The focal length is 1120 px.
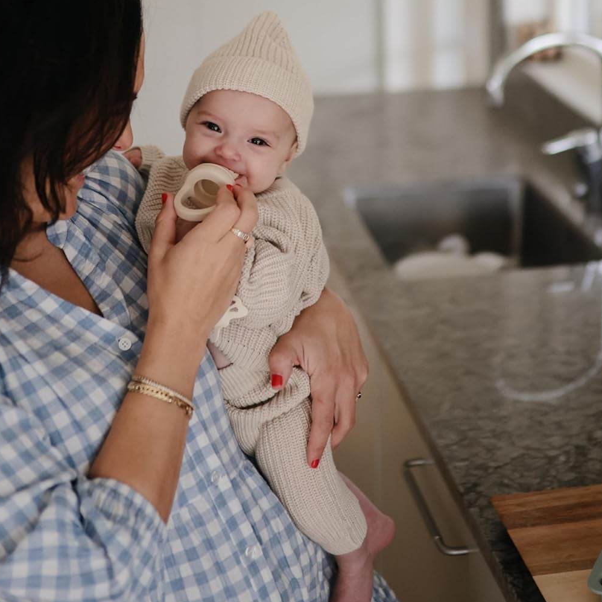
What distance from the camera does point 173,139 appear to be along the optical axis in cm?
425

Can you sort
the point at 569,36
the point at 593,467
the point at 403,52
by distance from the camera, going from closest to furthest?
the point at 593,467 < the point at 569,36 < the point at 403,52

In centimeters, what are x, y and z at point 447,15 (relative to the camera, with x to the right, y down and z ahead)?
(59, -115, 449)

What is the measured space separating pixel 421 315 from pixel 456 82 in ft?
9.02

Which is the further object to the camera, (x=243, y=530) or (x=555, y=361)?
(x=555, y=361)

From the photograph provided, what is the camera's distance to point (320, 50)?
4611 mm

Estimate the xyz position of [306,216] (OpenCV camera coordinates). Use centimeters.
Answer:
(1, -10, 139)

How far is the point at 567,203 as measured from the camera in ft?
8.04

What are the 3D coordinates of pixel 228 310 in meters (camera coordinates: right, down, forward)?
(-0.08, 0.01, 1.24)

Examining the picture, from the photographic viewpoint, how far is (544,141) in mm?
2862

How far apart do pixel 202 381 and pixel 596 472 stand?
0.57 metres

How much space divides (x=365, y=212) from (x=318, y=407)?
4.46 ft

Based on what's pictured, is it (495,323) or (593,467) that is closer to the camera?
(593,467)

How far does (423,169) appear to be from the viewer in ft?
8.85

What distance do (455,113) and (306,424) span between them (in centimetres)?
197

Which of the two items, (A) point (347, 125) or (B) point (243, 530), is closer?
(B) point (243, 530)

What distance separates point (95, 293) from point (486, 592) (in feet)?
2.18

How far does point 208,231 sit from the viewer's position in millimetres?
1147

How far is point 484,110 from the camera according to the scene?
316cm

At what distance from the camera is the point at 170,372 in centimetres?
106

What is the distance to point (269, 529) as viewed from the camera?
126 cm

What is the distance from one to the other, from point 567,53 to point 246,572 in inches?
90.6

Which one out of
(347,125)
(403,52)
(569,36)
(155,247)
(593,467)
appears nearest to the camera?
(155,247)
